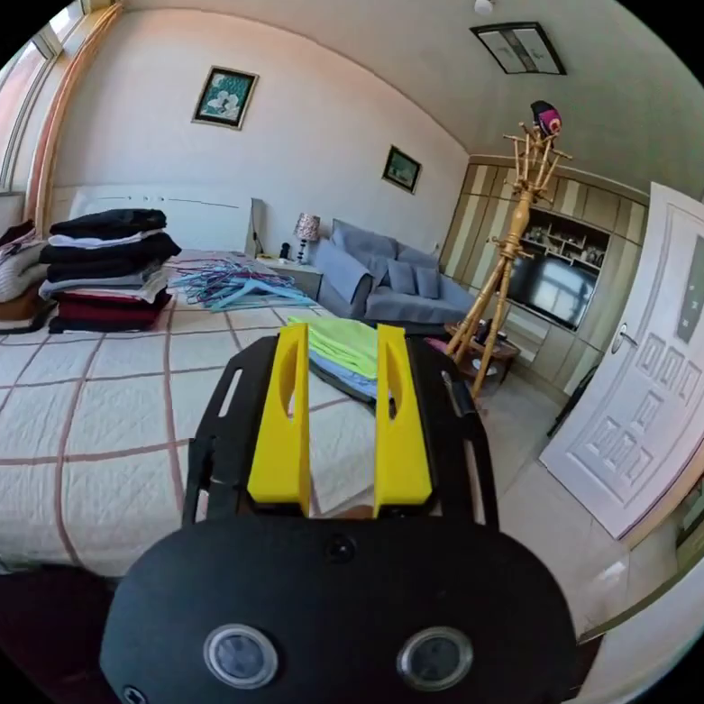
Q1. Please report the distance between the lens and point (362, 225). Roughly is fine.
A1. 247 centimetres

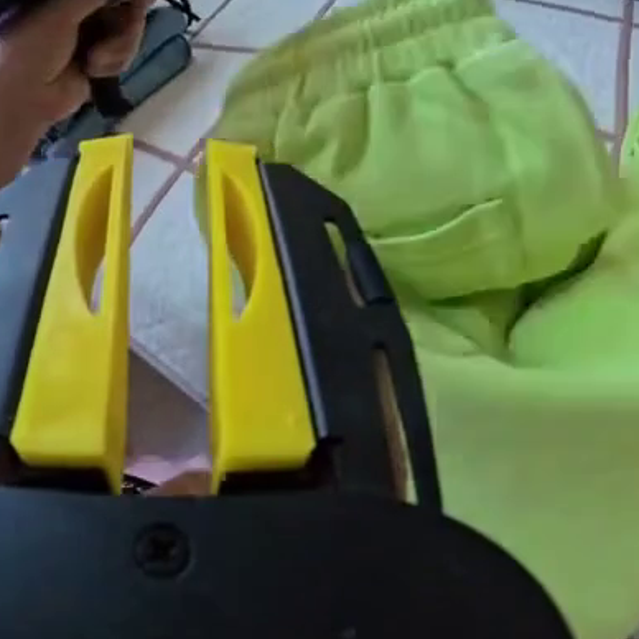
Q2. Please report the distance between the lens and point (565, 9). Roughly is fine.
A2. 37 centimetres

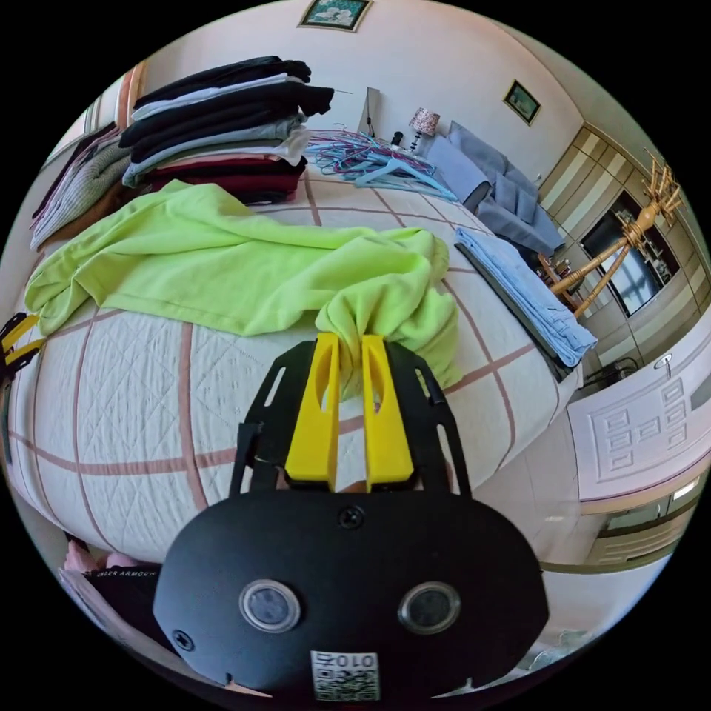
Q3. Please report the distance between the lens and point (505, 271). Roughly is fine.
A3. 29 centimetres

